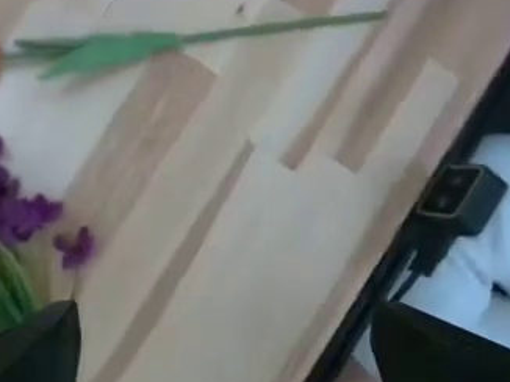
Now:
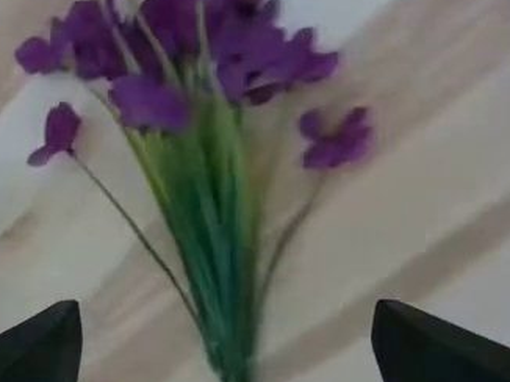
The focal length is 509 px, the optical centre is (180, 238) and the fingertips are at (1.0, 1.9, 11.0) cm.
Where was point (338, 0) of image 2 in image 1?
[52, 173]
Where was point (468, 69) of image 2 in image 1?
[132, 191]
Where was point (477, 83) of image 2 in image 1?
[139, 197]
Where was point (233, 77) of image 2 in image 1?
[4, 231]
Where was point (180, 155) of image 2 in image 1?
out of view
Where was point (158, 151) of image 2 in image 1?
out of view
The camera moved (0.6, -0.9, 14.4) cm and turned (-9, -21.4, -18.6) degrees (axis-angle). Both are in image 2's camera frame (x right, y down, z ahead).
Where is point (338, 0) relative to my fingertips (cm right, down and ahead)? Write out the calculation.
In image 1: (52, 173)
Lens distortion: small
With the camera's turn undone = (52, 173) rotated by (9, 21.4, 18.6) degrees = (282, 84)
Parallax in y = 84 - 0 = 84 px
Pixels from centre = 84 - 238 = -154 px
Depth = (focal length · move down - pixels from centre · move ahead) / parallax = (509 · (-0.9) - (-154) · 14.4) / 84 = (-458.1 - (-2217.6)) / 84 = 1759.5 / 84 = 20.9 cm
Right of the camera = (x - centre x) · depth / focal length = (338 - 180) · 20.9 / 509 = 6.5 cm
Down from the camera = (y - centre y) · depth / focal length = (0 - 238) · 20.9 / 509 = -9.8 cm
Offset = (right, down, depth) - fingertips = (6.5, -9.8, 20.9) - (1.0, 1.9, 11.0) = (5.5, -11.7, 9.9) cm
Would the fingertips close on that exact spot? no
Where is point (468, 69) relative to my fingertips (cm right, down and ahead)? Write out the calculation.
In image 1: (132, 191)
Lens distortion: small
With the camera's turn undone = (132, 191) rotated by (9, 21.4, 18.6) degrees = (357, 124)
Parallax in x = 357 - 468 = -111 px
Pixels from centre = 357 - 180 = 177 px
Depth = (focal length · move right - pixels from centre · move ahead) / parallax = (509 · 0.6 - 177 · 14.4) / (-111) = (305.4 - 2548.8) / (-111) = -2243.4 / (-111) = 20.2 cm
Right of the camera ≈ 11.6 cm
Down from the camera ≈ -6.8 cm
Offset = (right, down, depth) - fingertips = (11.6, -6.8, 20.2) - (1.0, 1.9, 11.0) = (10.6, -8.7, 9.2) cm
Would the fingertips close on that exact spot? no
